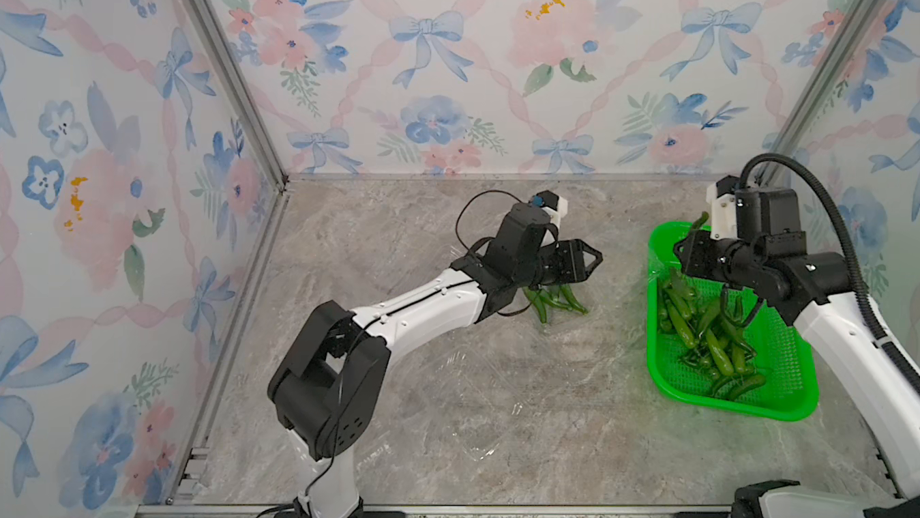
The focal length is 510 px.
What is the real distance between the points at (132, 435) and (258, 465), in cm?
18.8
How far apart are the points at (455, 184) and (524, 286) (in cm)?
51.5
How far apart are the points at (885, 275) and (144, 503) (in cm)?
129.0
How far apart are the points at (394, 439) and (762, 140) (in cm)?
102.7
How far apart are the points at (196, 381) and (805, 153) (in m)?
1.33
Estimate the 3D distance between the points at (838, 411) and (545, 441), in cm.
51.7
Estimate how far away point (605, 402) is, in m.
0.89
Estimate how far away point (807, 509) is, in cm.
58.1
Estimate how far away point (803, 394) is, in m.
0.82
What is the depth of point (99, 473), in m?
0.70
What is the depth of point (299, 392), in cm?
49.5
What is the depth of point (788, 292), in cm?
54.0
